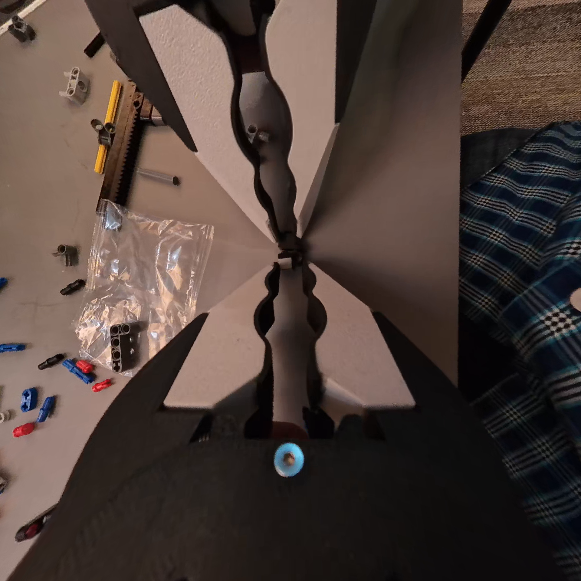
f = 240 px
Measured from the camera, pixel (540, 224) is 6.3 inches away.
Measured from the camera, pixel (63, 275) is 7.0 inches away.
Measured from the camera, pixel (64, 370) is 6.8 inches away.
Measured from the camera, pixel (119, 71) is 7.4 inches away.
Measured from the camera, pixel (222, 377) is 2.8 inches away.
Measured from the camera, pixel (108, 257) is 6.7 inches away.
